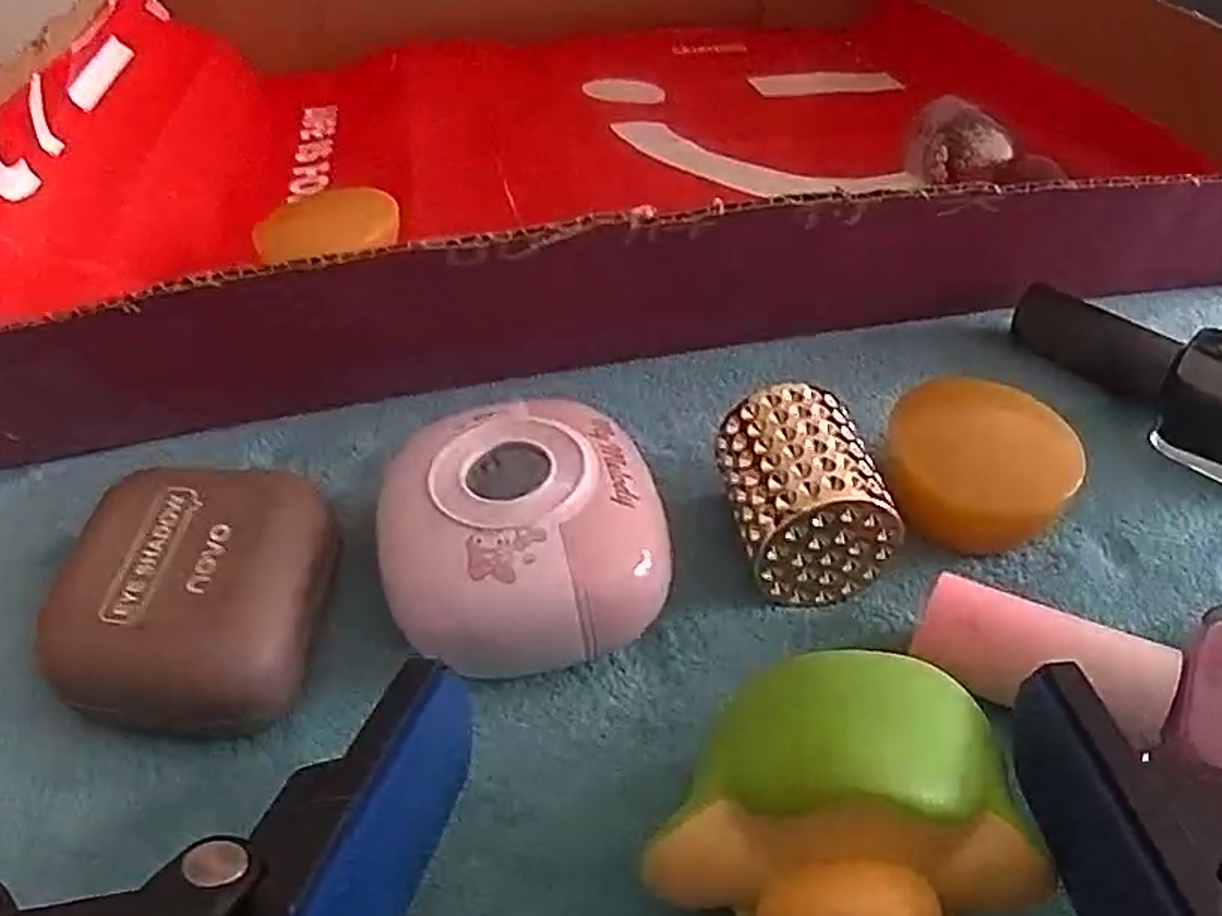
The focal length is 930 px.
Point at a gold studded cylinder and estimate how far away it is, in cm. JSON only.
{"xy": [814, 510], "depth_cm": 14.1}
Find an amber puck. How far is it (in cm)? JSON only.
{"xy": [981, 462], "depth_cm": 16.1}
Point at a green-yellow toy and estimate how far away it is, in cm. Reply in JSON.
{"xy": [847, 807], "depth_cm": 9.1}
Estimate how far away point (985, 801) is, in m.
0.095
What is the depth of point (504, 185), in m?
0.259
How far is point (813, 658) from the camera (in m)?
0.109
